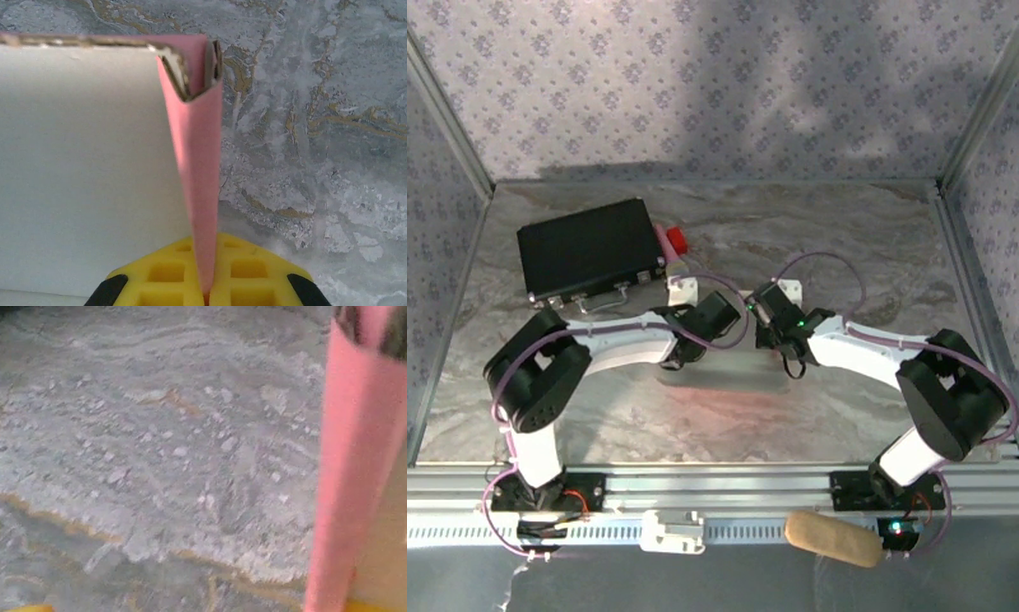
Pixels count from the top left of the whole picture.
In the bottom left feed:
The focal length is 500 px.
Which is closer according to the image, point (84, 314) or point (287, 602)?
point (287, 602)

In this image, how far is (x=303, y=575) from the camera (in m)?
0.142

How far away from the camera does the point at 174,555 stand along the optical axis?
151mm

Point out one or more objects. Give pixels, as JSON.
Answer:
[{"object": "paper box", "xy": [346, 508]}]

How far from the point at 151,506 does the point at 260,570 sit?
3.9cm

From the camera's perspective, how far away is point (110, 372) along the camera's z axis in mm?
176

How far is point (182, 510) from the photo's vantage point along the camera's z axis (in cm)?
15.5

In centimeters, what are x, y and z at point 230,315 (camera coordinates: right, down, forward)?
(0.9, -5.0, 17.3)

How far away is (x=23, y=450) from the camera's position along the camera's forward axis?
174mm

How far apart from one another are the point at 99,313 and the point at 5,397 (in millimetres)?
48

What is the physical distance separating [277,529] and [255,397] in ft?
0.141

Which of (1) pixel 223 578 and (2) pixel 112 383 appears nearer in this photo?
(1) pixel 223 578

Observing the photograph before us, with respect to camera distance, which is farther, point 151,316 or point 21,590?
point 151,316

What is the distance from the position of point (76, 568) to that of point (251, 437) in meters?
0.069

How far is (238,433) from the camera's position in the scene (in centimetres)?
15.9

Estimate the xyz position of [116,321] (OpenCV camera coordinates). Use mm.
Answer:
(-33, -51, 182)

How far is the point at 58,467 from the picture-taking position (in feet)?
0.554

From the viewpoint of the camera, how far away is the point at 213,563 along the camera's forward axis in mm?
148
